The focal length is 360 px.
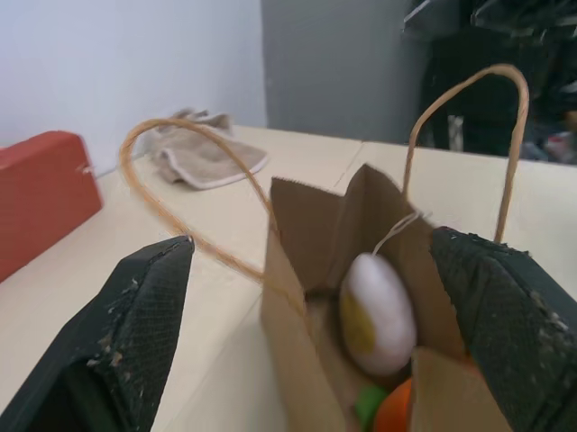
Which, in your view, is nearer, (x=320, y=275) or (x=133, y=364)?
(x=133, y=364)

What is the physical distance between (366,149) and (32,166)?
0.54 metres

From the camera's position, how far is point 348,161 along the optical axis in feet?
2.15

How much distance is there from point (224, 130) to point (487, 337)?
77.5 cm

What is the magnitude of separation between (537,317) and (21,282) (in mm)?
501

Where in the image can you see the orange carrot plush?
(403, 413)

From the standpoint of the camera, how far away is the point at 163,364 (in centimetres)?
7.5

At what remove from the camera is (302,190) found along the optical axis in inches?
10.08

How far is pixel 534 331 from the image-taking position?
62 millimetres

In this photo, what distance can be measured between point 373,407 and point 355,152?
51.5 centimetres

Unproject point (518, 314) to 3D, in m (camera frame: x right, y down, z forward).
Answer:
(0.043, 0.018, 0.066)

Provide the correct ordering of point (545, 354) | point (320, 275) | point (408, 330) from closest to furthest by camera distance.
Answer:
point (545, 354) → point (408, 330) → point (320, 275)

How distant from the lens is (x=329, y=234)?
277 mm

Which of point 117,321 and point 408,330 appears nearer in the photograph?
point 117,321

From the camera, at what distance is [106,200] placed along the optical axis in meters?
0.56

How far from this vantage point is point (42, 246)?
451 millimetres

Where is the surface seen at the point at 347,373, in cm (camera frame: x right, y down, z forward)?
(4.7, 12.5, 28.7)

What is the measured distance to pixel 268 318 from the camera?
0.31m
